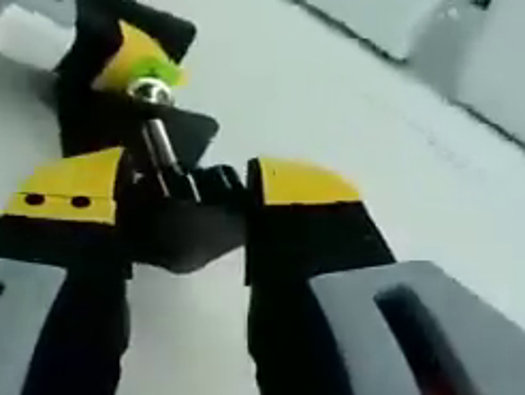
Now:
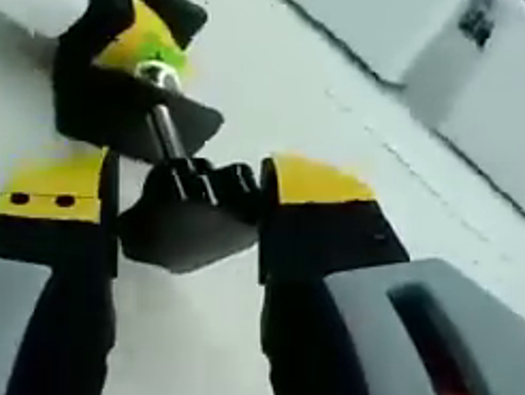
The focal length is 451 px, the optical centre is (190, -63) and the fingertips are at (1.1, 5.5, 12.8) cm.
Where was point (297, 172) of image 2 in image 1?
[283, 174]
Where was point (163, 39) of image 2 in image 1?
[156, 56]
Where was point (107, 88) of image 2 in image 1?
[106, 108]
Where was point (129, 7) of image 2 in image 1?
[116, 33]
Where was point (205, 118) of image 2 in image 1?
[200, 126]
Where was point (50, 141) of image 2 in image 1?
[55, 163]
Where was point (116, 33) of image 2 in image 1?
[108, 57]
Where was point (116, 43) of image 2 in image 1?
[110, 66]
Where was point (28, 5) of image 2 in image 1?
[19, 44]
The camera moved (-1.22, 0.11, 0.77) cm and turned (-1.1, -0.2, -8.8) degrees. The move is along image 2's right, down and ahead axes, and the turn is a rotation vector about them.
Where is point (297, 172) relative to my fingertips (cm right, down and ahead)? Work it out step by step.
In image 1: (283, 174)
Lens distortion: too large to triangulate
Depth ≈ 8.9 cm
Right of the camera ≈ 2.4 cm
Down from the camera ≈ 5.3 cm
Offset = (right, down, depth) − fingertips = (2.4, 5.3, 8.9) − (1.1, 5.5, 12.8) = (1.3, -0.2, -3.9) cm
Between the fingers? maybe
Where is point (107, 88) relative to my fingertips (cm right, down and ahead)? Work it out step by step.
In image 1: (106, 108)
Lens distortion: too large to triangulate
Depth ≈ 14.0 cm
Right of the camera ≈ -2.7 cm
Down from the camera ≈ 5.0 cm
Offset = (right, down, depth) − fingertips = (-2.7, 5.0, 14.0) − (1.1, 5.5, 12.8) = (-3.8, -0.5, 1.2) cm
Between the fingers? maybe
